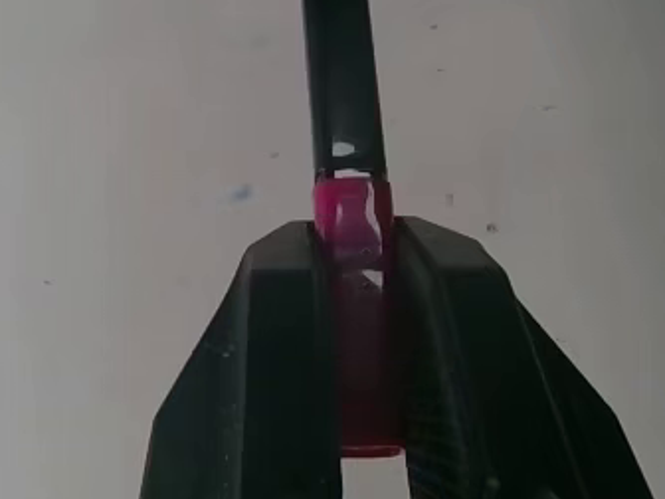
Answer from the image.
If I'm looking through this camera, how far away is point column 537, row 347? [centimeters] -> Close to 7 centimeters.
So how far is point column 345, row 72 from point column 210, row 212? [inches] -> That's roughly 3 inches.
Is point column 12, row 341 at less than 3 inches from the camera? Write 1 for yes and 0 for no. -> 0
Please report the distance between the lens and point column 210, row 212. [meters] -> Point column 210, row 212 sits about 0.16 meters away.
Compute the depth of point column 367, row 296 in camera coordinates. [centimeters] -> Roughly 9 centimeters from the viewpoint.
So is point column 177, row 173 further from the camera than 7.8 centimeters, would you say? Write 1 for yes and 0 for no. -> 1
